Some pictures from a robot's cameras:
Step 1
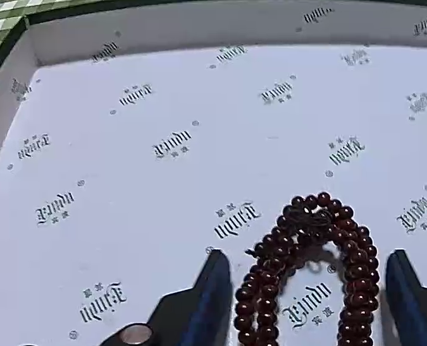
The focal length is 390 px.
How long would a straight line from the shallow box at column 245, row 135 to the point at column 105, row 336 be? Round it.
4 inches
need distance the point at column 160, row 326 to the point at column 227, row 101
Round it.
5 inches
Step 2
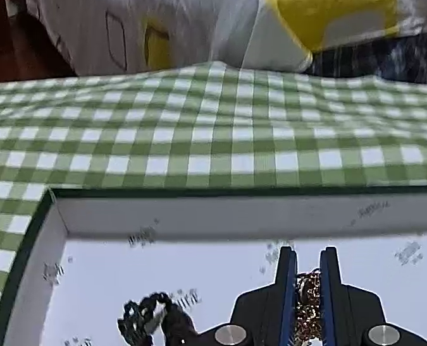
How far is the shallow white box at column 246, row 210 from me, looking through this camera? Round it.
8 inches
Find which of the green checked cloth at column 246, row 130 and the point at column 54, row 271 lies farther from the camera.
the green checked cloth at column 246, row 130
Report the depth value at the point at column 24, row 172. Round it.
10 inches
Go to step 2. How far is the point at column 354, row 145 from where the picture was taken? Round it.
10 inches
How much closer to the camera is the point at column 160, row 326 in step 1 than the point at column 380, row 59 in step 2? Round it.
15 inches
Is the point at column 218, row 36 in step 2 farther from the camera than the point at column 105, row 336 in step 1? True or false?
true
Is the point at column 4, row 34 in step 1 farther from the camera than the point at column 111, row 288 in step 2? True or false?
true
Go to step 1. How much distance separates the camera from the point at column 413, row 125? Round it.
7 inches
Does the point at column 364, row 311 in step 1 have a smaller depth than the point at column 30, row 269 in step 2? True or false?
true
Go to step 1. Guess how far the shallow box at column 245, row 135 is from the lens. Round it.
7 inches
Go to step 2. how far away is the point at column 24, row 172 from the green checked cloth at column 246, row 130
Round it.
7 inches
